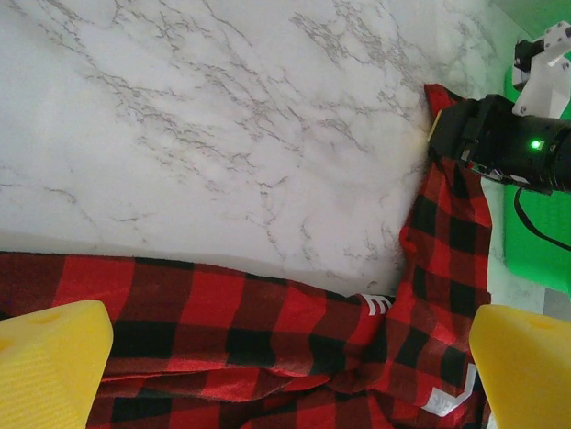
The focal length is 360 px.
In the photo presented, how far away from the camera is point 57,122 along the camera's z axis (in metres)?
0.216

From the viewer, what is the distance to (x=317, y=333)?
0.310m

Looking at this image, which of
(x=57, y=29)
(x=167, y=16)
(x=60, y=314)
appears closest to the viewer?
(x=60, y=314)

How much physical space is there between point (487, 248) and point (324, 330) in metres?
0.256

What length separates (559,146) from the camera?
0.267 metres

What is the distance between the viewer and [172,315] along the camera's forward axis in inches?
9.59

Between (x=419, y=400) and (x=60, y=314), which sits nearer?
(x=60, y=314)

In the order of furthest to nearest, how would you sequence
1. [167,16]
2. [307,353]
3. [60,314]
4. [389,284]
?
1. [389,284]
2. [307,353]
3. [167,16]
4. [60,314]

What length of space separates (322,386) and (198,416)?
0.352 feet

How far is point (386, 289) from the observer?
0.380 meters

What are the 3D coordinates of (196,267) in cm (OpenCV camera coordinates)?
(-6.3, 3.8, 25.5)

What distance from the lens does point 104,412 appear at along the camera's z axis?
0.744 ft

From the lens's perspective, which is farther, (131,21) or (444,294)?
(444,294)

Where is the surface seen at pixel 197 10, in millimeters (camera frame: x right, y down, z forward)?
(-64, -150, 260)

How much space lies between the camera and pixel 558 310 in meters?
0.610

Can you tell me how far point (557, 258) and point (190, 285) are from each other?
0.440 metres

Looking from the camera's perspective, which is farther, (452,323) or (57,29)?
(452,323)

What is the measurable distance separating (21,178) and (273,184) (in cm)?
17.1

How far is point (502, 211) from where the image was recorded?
50.7cm

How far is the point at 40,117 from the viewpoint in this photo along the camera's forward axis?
0.693 feet

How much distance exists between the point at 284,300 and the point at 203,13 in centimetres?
22.8

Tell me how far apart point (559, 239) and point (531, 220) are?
0.145 feet

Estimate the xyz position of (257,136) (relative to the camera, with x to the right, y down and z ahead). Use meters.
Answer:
(-0.023, -0.063, 0.291)
